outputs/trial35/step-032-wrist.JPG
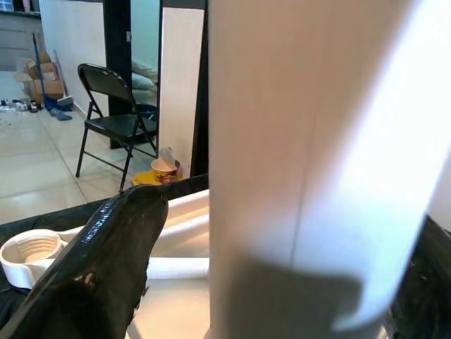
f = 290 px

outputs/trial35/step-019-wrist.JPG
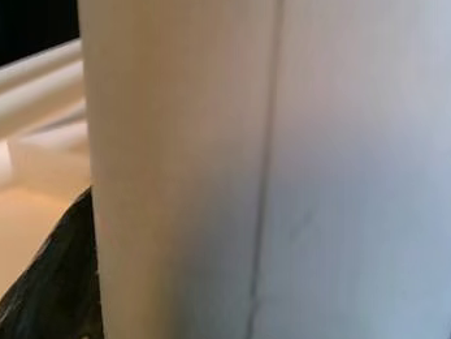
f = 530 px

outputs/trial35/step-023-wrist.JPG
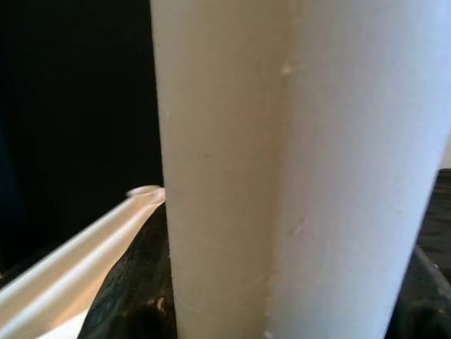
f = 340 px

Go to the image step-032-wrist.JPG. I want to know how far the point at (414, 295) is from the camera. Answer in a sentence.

The picture puts the point at (414, 295) at a depth of 6.2 centimetres.

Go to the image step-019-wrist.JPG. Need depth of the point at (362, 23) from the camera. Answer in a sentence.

The camera depth at the point at (362, 23) is 4.5 centimetres.

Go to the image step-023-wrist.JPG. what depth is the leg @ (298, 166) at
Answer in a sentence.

The z-distance from the camera to the leg @ (298, 166) is 4.9 centimetres.

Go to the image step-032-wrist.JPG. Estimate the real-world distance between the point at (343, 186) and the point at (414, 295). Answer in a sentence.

The point at (414, 295) lies at a distance from the point at (343, 186) of about 3.3 centimetres.

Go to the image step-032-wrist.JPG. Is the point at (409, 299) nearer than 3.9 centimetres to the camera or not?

Nope.

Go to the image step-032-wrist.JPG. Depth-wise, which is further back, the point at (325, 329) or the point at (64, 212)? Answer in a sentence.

Of the point at (325, 329) and the point at (64, 212), the camera is farther from the point at (64, 212).

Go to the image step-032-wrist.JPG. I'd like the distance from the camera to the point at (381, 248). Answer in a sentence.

The distance between the camera and the point at (381, 248) comes out to 5.8 centimetres.

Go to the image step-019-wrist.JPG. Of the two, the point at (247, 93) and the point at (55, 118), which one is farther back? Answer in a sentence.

Checking the point at (247, 93) against the point at (55, 118), the farther from the camera turns out to be the point at (55, 118).

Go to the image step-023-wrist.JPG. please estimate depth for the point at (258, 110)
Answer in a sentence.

The camera is separated from the point at (258, 110) by 4.7 centimetres.

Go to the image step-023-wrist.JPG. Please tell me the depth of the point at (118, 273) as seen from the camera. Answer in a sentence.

The depth of the point at (118, 273) is 6.6 centimetres.

